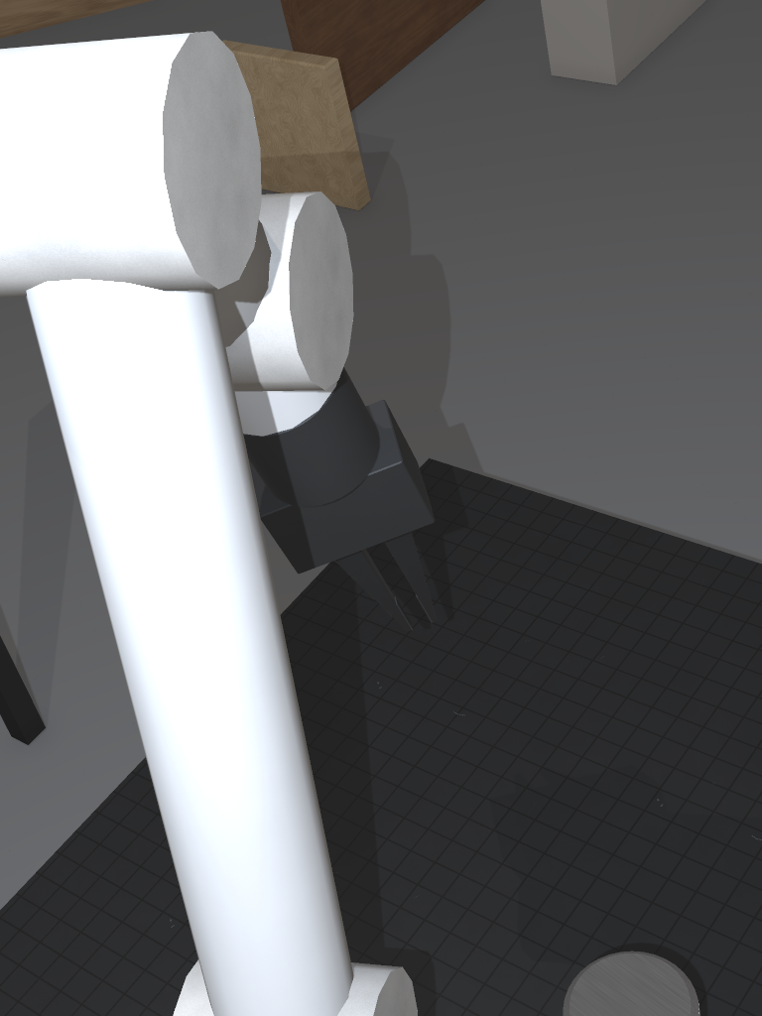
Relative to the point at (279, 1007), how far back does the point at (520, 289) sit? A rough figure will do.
About 2.0 metres.

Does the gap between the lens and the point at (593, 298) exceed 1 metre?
Yes.

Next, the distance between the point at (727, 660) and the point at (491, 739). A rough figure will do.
About 0.2 metres.

